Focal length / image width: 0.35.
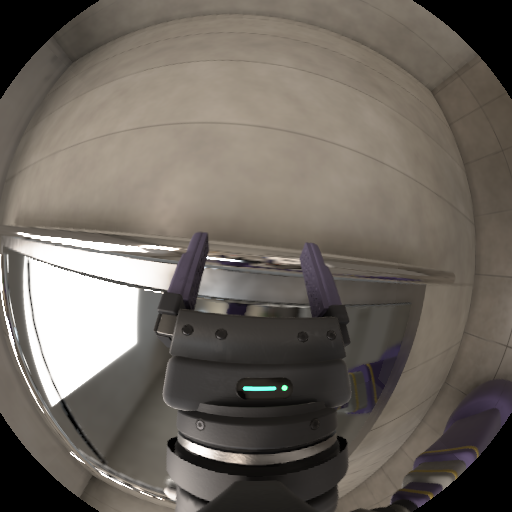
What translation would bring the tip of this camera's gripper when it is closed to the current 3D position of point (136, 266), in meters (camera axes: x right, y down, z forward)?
(-0.187, 0.024, 0.110)

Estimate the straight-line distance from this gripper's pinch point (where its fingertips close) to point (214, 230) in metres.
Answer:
0.20

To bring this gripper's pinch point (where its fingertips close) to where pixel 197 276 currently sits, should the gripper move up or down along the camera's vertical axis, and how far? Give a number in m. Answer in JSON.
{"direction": "down", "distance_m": 0.019}

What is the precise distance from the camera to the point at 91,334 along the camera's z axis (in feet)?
0.73

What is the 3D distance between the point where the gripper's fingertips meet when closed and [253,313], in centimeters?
15.0

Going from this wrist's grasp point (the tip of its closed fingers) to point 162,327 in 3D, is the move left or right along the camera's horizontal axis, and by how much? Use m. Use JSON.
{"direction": "left", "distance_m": 0.041}

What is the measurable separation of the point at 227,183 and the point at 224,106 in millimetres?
208

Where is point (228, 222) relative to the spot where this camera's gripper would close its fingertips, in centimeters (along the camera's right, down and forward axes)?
(-4.9, -5.1, 18.1)

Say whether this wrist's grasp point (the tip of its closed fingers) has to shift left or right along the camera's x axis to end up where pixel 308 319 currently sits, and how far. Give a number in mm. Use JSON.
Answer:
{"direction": "right", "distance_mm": 22}

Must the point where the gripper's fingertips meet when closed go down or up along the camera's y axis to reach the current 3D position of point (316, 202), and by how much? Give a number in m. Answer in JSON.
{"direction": "up", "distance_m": 0.096}

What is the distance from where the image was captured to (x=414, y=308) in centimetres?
28.7

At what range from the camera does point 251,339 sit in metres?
0.06

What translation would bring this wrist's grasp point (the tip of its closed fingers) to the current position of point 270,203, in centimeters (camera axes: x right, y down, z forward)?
(2.6, -8.8, 18.8)

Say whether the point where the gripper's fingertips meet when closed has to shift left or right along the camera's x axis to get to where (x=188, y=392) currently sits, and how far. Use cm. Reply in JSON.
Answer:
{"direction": "left", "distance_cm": 2.2}

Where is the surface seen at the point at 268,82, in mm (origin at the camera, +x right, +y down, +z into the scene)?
(33, -454, 317)

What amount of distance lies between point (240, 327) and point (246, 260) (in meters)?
0.14

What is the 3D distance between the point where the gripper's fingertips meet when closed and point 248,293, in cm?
13.9

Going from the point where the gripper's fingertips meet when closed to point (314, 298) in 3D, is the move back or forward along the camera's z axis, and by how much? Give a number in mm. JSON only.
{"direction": "back", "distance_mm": 28}

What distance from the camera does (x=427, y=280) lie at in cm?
23.9

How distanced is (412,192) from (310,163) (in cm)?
33.3
